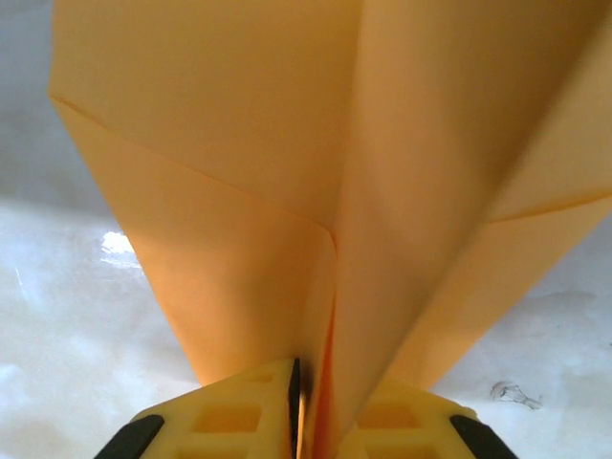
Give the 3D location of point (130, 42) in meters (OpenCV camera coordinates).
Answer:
(-0.031, -0.033, 0.065)

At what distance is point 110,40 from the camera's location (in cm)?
6.5

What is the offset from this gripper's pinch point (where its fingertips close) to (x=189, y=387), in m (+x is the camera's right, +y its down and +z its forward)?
(-0.031, 0.004, 0.003)

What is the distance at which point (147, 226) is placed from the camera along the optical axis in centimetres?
7.9

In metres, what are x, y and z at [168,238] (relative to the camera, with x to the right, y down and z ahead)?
(-0.029, 0.001, 0.079)

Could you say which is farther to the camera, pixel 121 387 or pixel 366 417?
pixel 121 387

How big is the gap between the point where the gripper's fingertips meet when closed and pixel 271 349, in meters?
0.013

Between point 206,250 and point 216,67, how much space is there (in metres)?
0.036

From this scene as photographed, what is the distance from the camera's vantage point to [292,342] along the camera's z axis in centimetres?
8.7

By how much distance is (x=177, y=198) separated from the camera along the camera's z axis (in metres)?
0.076

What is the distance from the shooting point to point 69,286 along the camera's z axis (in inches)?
3.37

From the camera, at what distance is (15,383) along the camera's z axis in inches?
3.87

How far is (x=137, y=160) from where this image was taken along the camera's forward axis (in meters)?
0.073

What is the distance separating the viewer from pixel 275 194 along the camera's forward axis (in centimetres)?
7.4

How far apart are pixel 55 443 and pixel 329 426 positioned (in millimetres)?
92

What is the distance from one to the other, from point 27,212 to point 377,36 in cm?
7.8

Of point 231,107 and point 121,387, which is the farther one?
point 121,387

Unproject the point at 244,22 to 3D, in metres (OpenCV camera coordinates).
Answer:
(-0.010, -0.035, 0.063)

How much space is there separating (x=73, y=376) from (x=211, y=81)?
0.272 feet

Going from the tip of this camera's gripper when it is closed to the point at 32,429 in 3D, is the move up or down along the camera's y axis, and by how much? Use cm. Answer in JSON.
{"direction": "down", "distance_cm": 2.0}

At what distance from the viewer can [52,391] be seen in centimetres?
9.9

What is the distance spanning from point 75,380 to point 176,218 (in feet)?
0.186

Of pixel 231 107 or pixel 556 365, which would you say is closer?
pixel 231 107

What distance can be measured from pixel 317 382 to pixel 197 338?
1.19 inches

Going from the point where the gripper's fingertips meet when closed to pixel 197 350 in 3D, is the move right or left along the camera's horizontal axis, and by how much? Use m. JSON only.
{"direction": "left", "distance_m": 0.027}
